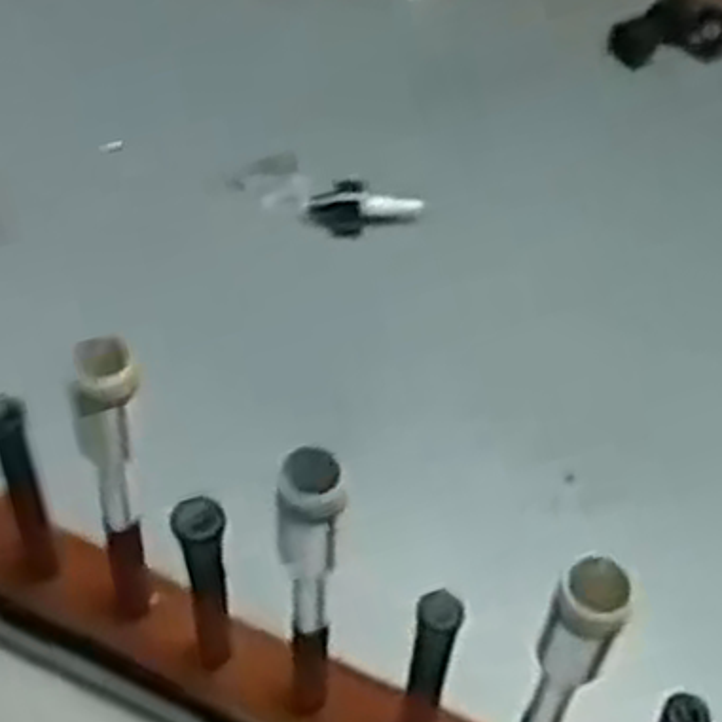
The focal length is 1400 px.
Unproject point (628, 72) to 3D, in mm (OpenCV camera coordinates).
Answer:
(192, -207, 1010)

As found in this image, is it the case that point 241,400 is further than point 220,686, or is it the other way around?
point 241,400

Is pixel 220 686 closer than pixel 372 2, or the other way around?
pixel 220 686

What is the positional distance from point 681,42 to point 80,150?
1.449ft

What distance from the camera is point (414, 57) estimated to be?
997mm

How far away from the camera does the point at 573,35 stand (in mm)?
1007

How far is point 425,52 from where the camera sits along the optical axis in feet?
3.272

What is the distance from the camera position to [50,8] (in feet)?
3.403

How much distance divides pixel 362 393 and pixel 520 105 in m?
0.234

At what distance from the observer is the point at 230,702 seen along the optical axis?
26.49 inches

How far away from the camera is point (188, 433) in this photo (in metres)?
0.987

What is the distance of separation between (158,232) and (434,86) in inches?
8.71

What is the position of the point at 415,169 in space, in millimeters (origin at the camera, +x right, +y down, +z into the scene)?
(38, -134, 977)

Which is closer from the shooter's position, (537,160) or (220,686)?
(220,686)

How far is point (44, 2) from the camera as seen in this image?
3.415ft

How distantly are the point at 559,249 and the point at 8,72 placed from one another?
0.416 metres

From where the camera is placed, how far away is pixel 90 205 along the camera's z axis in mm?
987

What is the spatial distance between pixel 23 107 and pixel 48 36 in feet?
0.201

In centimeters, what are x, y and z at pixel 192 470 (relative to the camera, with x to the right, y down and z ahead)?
(-11.9, 7.7, 98.2)

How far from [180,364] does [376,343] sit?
0.456 ft

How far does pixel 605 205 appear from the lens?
0.975 m
